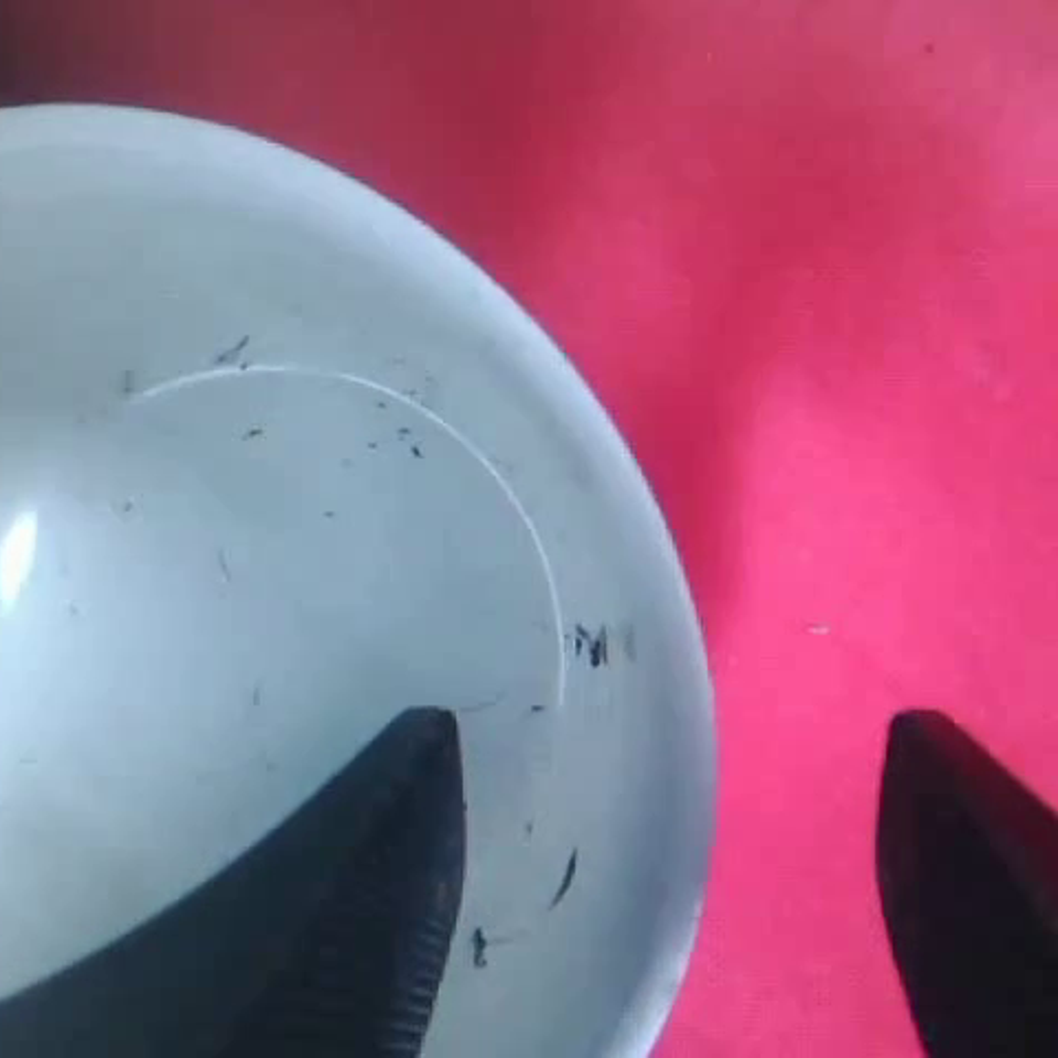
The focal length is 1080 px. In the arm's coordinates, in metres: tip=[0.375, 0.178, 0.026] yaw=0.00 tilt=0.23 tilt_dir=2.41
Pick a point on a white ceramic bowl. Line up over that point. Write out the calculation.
White ceramic bowl: at (298, 494)
Spot straight below the gripper: (682, 790)
Gap right in the picture ≈ -0.061 m
Gap up in the picture ≈ 0.023 m
Picture right, in the arm's axes = (cos(yaw), sin(yaw)) = (cos(0.00), sin(0.00)) = (1.000, 0.000)
Picture up, in the arm's axes = (-sin(yaw), cos(yaw)) = (0.000, 1.000)
Move = gap right · picture right + gap up · picture up = -0.061 · (1.000, 0.000) + 0.023 · (0.000, 1.000) = (-0.061, 0.023) m
New position = tip + move = (0.375, 0.178) + (-0.061, 0.023) = (0.314, 0.201) m
Distance to move = √((-0.061)² + 0.023²) = 0.065 m
Lined up before the move (within 0.02 m)? 0.065 ≥ 0.02, so no
